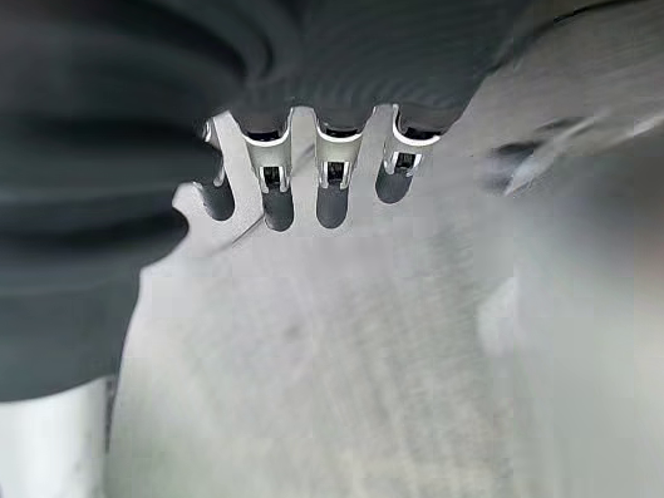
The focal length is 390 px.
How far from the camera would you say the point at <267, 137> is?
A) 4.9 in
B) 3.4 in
A
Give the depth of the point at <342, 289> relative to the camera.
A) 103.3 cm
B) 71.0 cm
B
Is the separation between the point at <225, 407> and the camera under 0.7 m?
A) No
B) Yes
A
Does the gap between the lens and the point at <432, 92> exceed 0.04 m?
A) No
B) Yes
B
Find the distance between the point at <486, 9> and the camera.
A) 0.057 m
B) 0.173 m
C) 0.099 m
A
